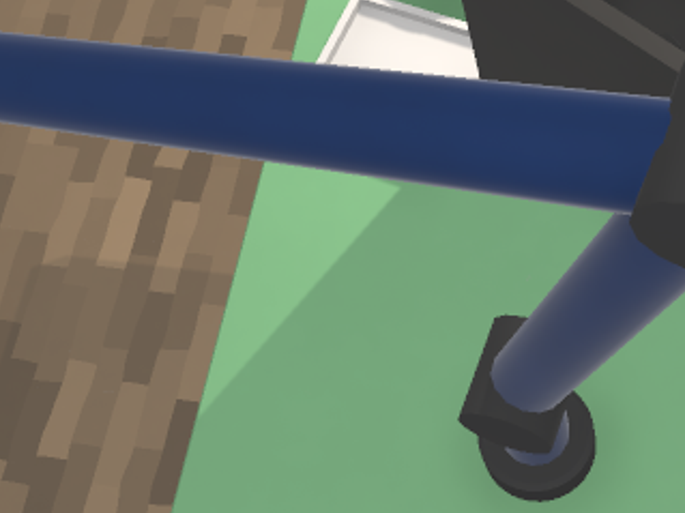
viewer distance to point (155, 44) (cm)	197
camera depth of point (74, 477) (cm)	173
distance from camera to point (490, 89) (cm)	56
point (71, 458) depth estimate (cm)	174
camera-to-point (61, 78) distance (cm)	69
more distant of point (561, 441) / point (213, 338)	point (213, 338)
est. distance point (71, 458) to point (561, 441) (cm)	95
